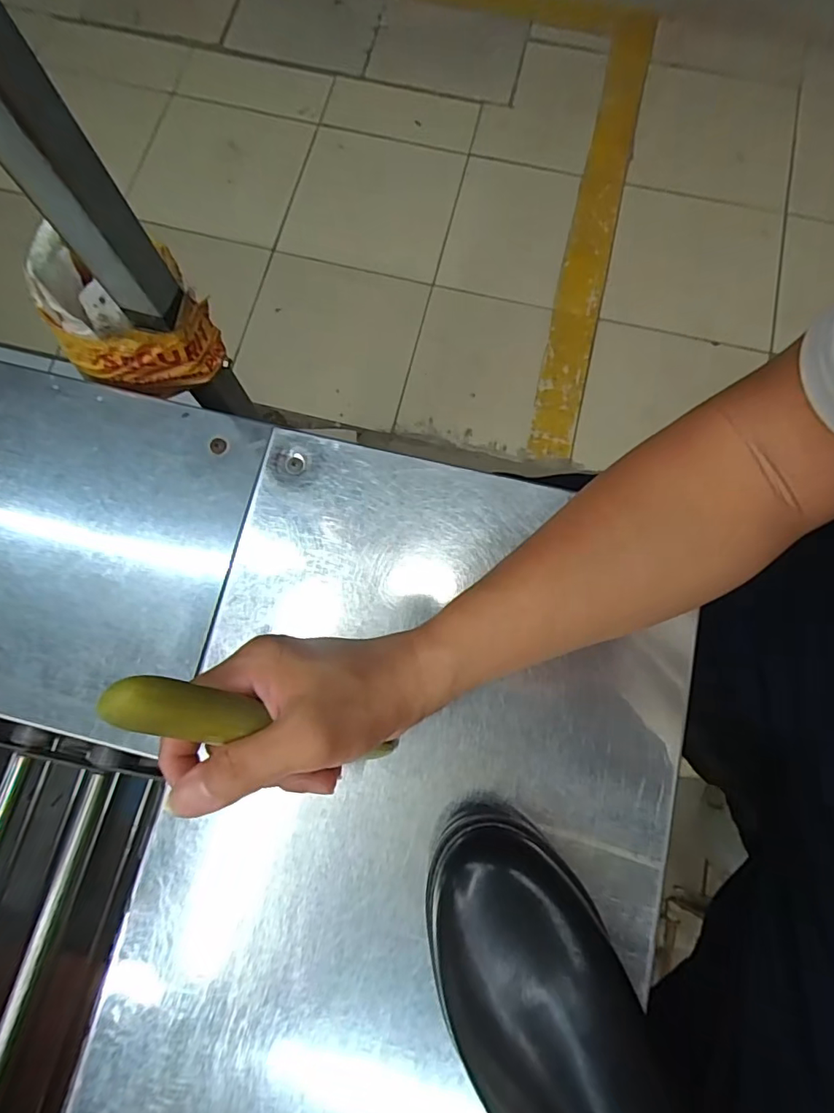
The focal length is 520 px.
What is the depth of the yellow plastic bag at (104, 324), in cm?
37.8
